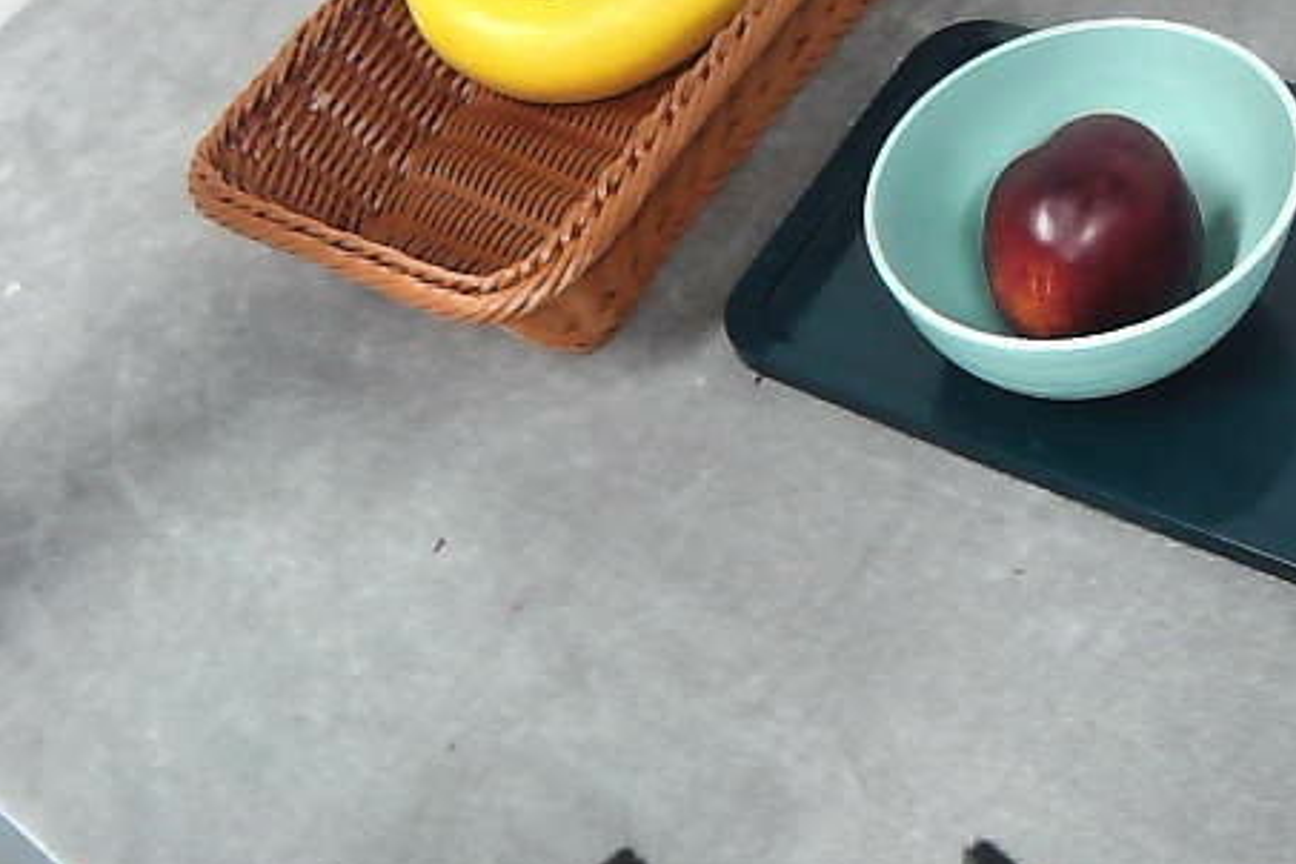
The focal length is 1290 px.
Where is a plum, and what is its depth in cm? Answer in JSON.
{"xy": [1091, 218], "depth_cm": 35.0}
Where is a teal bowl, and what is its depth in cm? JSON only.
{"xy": [1205, 327], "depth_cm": 33.9}
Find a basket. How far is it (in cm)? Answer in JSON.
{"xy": [476, 170], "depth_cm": 52.1}
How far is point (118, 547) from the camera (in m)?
0.487
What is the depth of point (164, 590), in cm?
46.9
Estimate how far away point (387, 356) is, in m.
0.495
